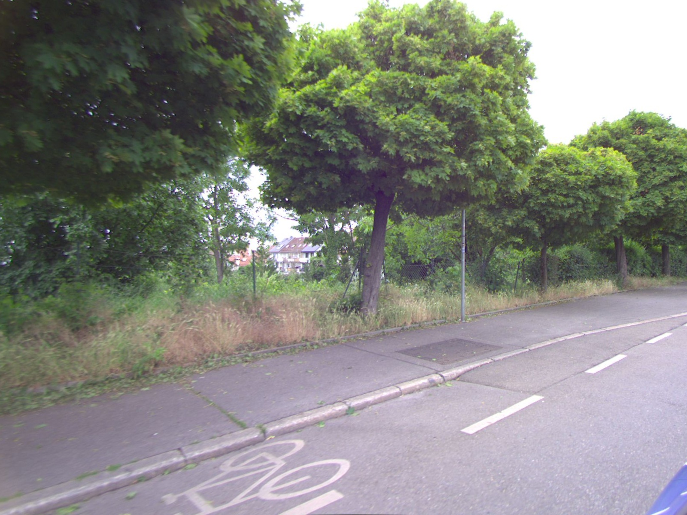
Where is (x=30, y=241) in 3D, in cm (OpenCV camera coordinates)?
(-888, -44, 1239)

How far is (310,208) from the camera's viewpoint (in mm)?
9196

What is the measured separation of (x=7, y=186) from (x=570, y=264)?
1701 centimetres

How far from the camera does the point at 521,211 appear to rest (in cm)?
1130

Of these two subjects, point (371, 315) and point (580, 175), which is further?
point (580, 175)

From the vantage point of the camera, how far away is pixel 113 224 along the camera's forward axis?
13.5 m

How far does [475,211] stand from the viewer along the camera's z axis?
1249 centimetres

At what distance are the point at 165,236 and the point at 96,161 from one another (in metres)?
10.5

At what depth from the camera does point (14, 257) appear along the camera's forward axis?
12.9 m

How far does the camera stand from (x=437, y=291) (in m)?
10.8

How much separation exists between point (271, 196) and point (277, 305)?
247cm

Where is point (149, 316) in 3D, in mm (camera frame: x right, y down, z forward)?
(-3024, 895, 6782)

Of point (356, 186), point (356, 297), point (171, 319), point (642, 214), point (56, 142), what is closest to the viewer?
point (56, 142)

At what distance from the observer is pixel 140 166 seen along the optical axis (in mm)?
4235

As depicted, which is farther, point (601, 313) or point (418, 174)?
point (601, 313)

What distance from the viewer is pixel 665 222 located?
18.5 m

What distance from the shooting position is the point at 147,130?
4.47 metres

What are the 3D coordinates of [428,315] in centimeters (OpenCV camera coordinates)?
(193, 126, 956)

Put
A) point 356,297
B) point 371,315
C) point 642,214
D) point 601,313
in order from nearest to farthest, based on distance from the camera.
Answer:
point 371,315 < point 356,297 < point 601,313 < point 642,214

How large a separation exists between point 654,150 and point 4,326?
19644mm

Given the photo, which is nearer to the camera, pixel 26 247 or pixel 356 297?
pixel 356 297

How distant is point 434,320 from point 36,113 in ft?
25.1

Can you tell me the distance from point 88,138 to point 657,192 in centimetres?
1813
